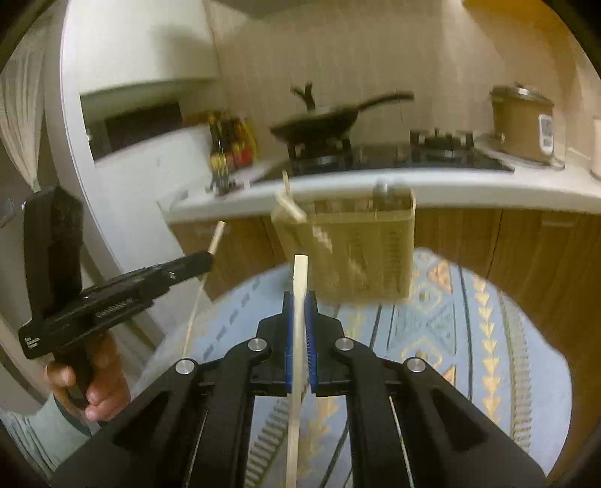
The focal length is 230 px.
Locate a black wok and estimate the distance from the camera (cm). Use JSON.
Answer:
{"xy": [319, 126], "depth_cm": 59.9}

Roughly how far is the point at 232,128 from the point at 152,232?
55.2cm

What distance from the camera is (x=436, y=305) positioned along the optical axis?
0.276m

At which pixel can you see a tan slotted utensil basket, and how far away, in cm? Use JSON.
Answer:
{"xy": [360, 259], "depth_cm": 28.2}

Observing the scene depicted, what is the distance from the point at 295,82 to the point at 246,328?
99.9cm

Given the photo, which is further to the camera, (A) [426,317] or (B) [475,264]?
(B) [475,264]

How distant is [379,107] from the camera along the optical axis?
2.640 ft

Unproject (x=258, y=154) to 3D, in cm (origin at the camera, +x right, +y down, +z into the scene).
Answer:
(-20.5, -45.8, 110.4)

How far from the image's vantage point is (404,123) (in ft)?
2.632

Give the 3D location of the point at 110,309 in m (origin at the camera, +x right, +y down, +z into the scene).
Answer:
(-0.103, 0.035, 0.091)

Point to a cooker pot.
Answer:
(522,119)

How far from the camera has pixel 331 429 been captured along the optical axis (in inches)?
7.19

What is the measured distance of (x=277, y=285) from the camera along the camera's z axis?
16.47 inches

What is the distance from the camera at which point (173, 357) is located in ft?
1.035

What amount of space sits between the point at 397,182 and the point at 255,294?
345 mm

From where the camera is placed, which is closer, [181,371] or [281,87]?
[181,371]

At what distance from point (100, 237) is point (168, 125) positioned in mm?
838

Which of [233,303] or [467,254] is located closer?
[233,303]

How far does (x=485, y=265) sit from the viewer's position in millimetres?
438

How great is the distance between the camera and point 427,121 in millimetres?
757
